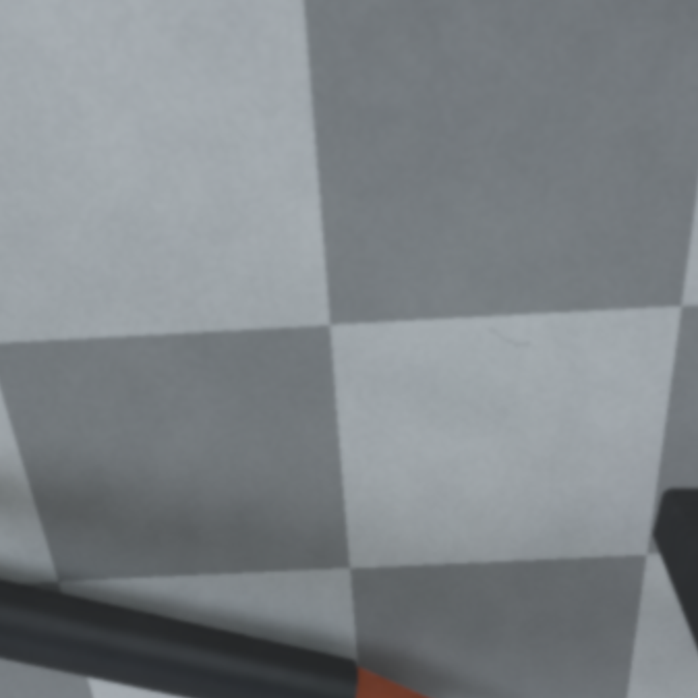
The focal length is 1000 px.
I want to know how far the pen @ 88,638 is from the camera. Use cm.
Approximately 13 cm.

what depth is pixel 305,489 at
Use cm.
13 cm.

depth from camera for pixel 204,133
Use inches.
4 in from the camera.

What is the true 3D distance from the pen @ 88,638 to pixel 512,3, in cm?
~9 cm

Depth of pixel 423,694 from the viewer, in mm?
I'd say 150 mm.

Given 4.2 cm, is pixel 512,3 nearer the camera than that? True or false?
False

